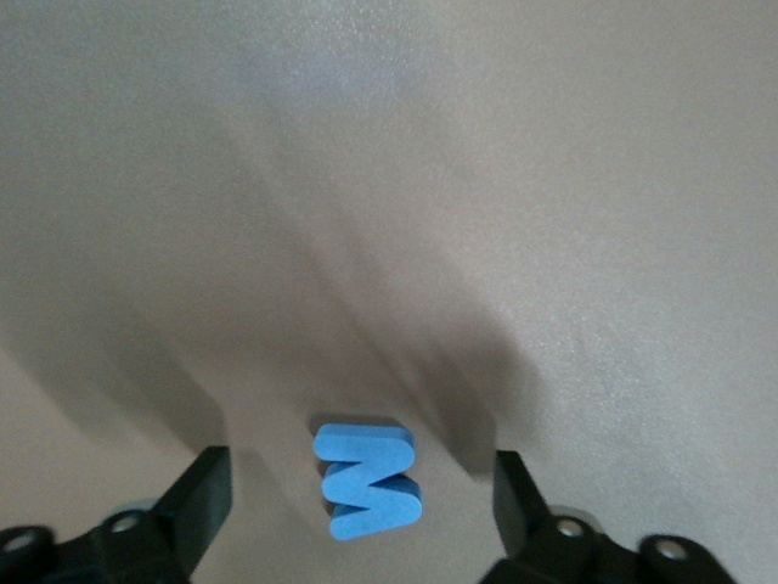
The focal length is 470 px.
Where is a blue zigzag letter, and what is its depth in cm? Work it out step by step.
Pixel: (373, 499)
Endpoints: (360, 425), (380, 531)
Apparent size = √((380 − 360)² + (531 − 425)²) = 108 px
Actual size ≈ 3.6 cm
Depth = focal length × actual size ÷ apparent size = 470 × 3.6 ÷ 108 = 15.7 cm
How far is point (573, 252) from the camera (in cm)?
13.9
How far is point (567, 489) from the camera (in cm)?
15.4
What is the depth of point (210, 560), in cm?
16.7
